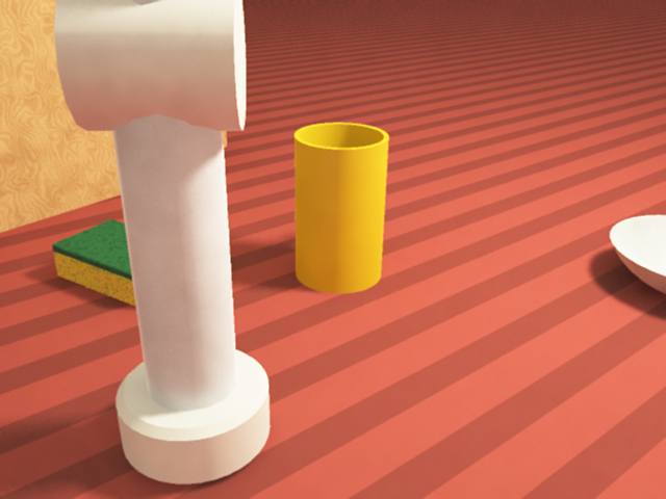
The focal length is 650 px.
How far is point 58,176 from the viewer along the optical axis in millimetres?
602

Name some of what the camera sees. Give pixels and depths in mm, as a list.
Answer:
- mug (339,206): 455 mm

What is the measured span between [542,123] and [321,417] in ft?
2.347

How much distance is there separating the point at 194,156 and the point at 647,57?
4.916ft

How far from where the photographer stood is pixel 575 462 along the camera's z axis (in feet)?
1.097

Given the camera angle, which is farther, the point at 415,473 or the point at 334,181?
the point at 334,181

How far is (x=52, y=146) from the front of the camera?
1.930ft

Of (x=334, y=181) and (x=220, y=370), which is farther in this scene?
(x=334, y=181)

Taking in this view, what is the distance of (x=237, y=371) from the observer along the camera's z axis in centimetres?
34.1

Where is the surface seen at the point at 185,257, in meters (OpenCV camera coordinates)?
(-0.063, 0.003, 0.277)

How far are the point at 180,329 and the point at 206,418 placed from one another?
4.8 cm

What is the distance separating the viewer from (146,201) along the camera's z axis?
26.6 cm

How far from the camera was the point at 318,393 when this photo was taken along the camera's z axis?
381 mm

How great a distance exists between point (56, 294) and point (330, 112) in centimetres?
58.8

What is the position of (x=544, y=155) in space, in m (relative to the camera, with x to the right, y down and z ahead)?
(0.263, -0.117, 0.803)

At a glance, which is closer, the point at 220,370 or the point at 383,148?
the point at 220,370

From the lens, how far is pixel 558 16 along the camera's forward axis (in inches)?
87.78

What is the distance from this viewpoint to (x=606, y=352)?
42.3 centimetres
